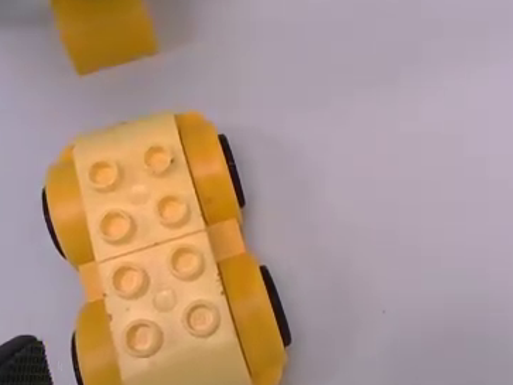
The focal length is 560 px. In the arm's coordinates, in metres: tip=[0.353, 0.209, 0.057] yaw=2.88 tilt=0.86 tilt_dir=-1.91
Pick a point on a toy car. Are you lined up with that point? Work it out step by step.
Toy car: at (190, 350)
Spot straight below the gripper: (291, 380)
Offset right in the image ≈ -0.028 m
Offset up in the image ≈ 0.006 m
Image right, in the arm's axes = (cos(yaw), sin(yaw)) = (cos(2.88), sin(2.88)) = (-0.966, 0.259)
Image up, in the arm's axes = (-sin(yaw), cos(yaw)) = (-0.259, -0.966)
Move = offset right * image right + offset up * image up = -0.028 * (-0.966, 0.259) + 0.006 * (-0.259, -0.966) = (0.025, -0.013) m
Target = tip + move = (0.353, 0.209) + (0.025, -0.013) = (0.378, 0.196) m
Distance to move = sqrt(0.025^2 + (-0.013)^2) = 0.028 m
Lined up (within 0.02 m)? 0.028 >= 0.02, so no
